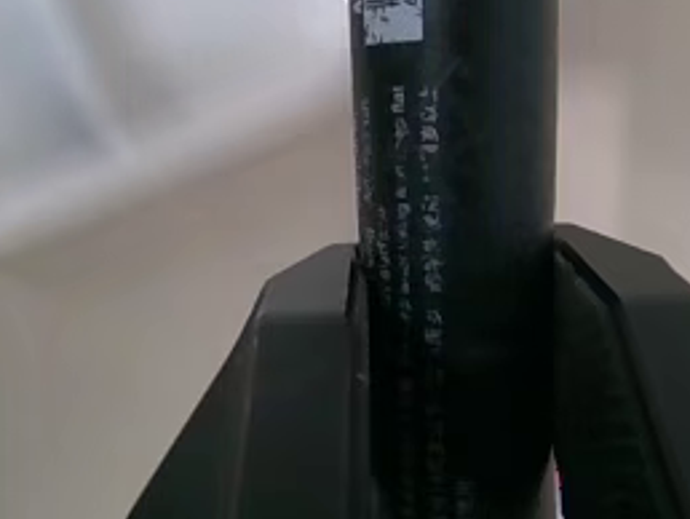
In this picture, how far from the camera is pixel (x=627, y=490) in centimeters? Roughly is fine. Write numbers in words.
Seven centimetres

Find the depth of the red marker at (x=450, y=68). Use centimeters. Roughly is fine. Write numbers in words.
Nine centimetres

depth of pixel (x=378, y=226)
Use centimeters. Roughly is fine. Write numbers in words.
Nine centimetres

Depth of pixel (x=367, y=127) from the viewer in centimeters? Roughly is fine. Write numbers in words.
Nine centimetres

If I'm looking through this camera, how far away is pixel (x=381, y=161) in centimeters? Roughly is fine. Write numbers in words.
Nine centimetres

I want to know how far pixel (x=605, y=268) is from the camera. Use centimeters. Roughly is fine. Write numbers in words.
Eight centimetres

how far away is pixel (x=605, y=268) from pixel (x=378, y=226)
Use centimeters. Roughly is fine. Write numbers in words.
Two centimetres

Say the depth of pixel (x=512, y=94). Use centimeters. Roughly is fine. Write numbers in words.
Nine centimetres

